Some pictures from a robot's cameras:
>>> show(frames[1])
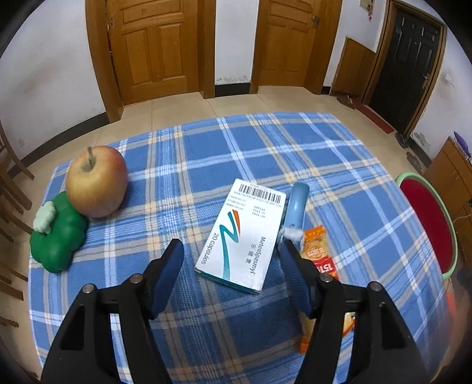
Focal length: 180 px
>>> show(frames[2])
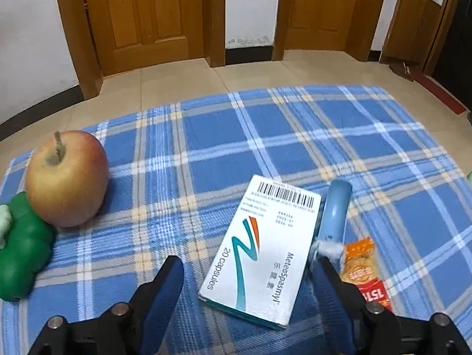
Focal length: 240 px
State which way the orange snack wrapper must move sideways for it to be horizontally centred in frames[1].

Left.

